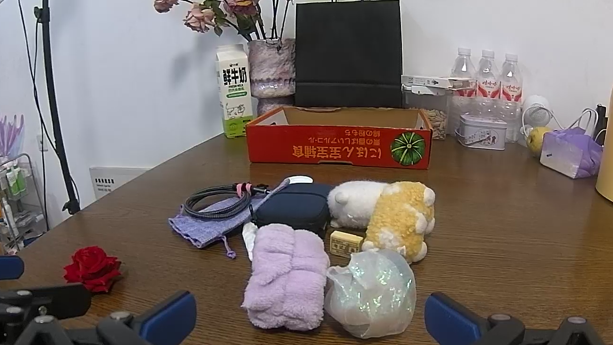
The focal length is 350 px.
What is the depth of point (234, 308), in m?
0.280
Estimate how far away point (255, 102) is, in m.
0.869
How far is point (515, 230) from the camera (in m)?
0.377
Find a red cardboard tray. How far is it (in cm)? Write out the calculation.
Location: (353, 135)
Edges: (247, 136), (431, 139)
Span in the image = √((431 - 247)² + (139 - 136)²) = 184 px
Physical span ≈ 32.1 cm
Distance = focal length · physical span / span in the image = 350 · 32.1 / 184 = 61.1 cm
